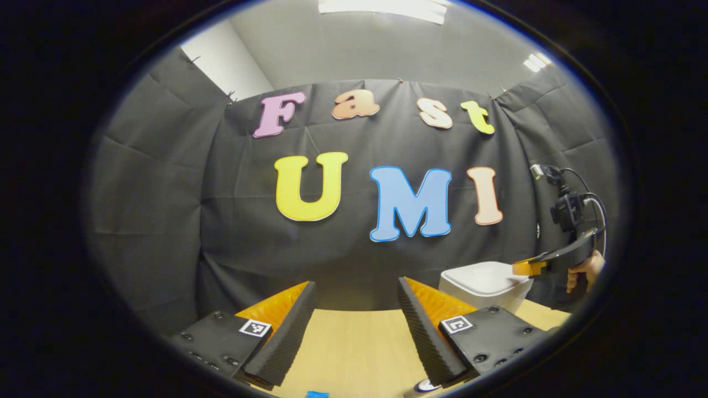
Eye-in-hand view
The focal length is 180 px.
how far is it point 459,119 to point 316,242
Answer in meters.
About 0.824 m.
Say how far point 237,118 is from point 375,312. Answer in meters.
About 1.269 m.
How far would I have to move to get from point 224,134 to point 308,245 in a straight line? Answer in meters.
About 0.793 m.
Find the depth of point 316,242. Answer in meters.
About 0.628 m.
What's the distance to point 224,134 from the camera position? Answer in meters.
About 0.684 m.
